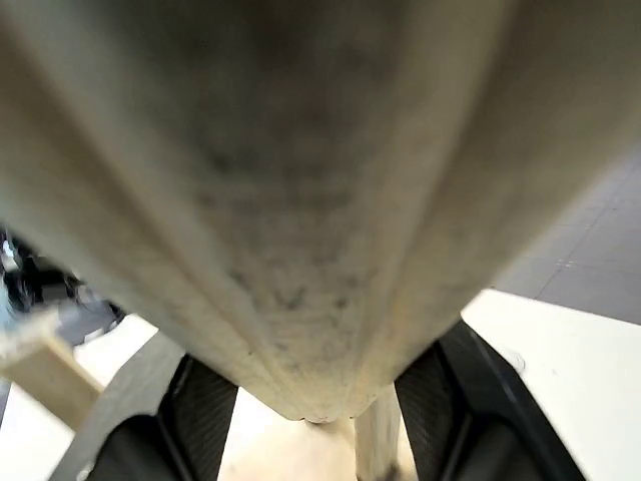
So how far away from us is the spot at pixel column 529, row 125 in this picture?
33 mm.

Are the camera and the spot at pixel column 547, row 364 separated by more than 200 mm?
Yes.

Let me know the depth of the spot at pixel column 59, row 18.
26 mm.

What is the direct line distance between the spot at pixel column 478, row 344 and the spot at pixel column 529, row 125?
47 mm.

